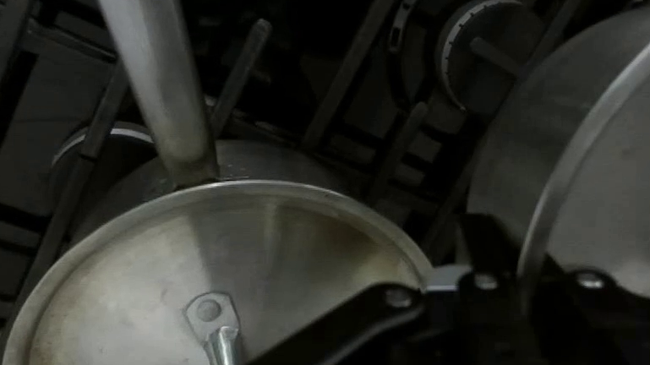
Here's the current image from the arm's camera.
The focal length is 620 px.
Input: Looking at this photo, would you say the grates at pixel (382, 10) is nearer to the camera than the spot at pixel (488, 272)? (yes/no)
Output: no
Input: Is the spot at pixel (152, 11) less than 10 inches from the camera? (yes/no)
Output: yes
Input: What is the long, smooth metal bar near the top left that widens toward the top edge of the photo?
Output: It is the handle of a metal pot.
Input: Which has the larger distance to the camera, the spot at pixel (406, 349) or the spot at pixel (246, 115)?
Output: the spot at pixel (246, 115)
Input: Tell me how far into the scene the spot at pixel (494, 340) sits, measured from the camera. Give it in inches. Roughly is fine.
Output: about 4 inches
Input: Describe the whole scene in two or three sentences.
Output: The photo looks down on a dimly lit stove with dark metal grates and round burners. A covered metal pot with a long handle sits at the lower left, and another round metal piece of cookware is at the right. Black gripper parts with shiny bolts reach in from the lower right.
